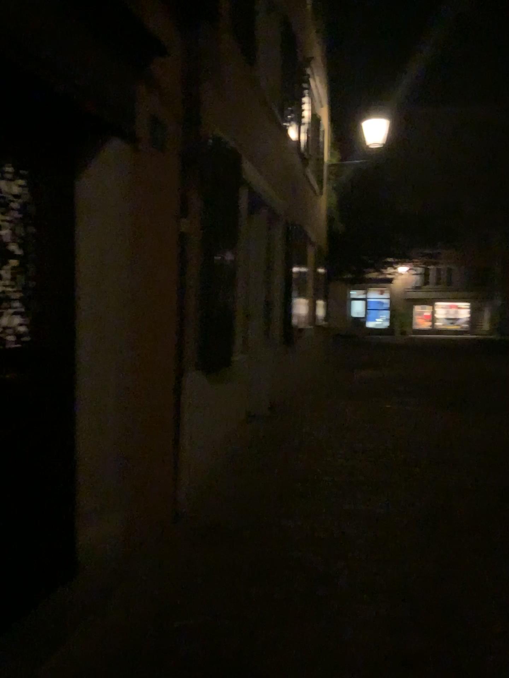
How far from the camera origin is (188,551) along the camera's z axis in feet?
9.66

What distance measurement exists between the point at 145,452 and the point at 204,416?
956mm

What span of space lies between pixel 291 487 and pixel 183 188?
2.15 metres

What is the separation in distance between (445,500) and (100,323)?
8.45 feet

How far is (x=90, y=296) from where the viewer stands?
8.43 feet

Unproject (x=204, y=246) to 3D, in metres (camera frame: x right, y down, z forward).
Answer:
(-0.30, -0.52, 3.47)

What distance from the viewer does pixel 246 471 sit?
425 cm

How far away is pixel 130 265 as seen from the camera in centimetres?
264

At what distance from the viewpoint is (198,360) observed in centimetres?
350

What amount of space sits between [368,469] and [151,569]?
2.17 meters

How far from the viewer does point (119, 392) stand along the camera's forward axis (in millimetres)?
2635

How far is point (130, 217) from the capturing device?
2619 millimetres

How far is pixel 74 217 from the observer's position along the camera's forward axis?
2490 millimetres

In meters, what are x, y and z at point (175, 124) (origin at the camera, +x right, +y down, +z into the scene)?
(-0.42, -1.12, 3.06)

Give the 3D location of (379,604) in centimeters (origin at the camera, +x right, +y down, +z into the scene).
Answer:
(56, 121, 251)

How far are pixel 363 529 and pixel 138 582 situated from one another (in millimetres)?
1354

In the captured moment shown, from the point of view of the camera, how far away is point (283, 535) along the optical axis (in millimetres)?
3180
